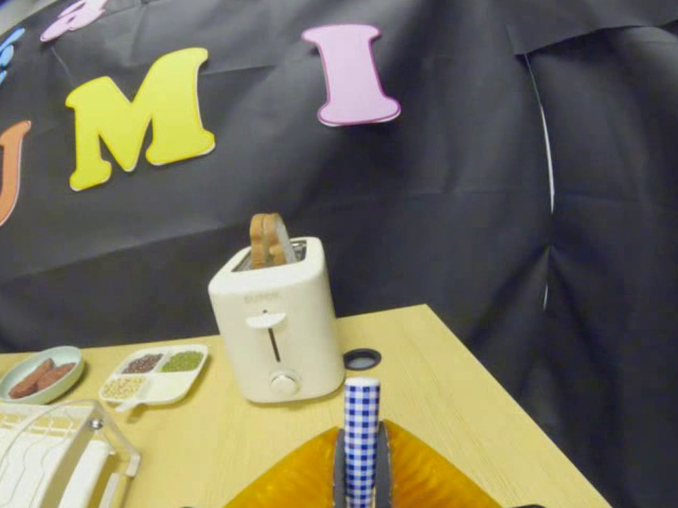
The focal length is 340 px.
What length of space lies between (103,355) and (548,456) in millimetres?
721

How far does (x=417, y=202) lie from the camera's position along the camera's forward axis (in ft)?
2.231

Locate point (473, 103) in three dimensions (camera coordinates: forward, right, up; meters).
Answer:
(0.646, 0.284, 0.396)

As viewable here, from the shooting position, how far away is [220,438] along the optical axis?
0.960 ft

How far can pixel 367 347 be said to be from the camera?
47.5 centimetres

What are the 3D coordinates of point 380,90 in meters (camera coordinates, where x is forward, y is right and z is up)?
(0.629, 0.078, 0.394)

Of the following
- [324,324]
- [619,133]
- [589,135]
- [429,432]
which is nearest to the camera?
[429,432]

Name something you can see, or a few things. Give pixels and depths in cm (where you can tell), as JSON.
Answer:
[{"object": "amber ribbed plate", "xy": [421, 483]}, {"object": "small dark ring", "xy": [360, 359]}, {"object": "wooden table", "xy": [501, 435], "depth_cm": 24.1}, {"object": "divided snack tray", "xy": [156, 374], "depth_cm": 41.9}, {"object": "spoon", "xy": [360, 441]}, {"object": "white dish rack", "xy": [14, 471]}]

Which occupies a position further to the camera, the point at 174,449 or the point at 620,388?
the point at 620,388

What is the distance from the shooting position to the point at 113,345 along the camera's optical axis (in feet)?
2.125

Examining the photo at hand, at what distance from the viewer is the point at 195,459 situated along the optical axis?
0.258m

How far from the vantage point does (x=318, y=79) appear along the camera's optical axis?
0.614m

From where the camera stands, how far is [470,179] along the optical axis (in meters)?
0.679

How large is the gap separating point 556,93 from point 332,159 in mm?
549

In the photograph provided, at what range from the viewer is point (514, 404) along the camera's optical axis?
0.929 ft

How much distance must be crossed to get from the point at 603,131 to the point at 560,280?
421 millimetres

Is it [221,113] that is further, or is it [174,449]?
[221,113]

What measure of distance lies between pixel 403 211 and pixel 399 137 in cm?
17.8
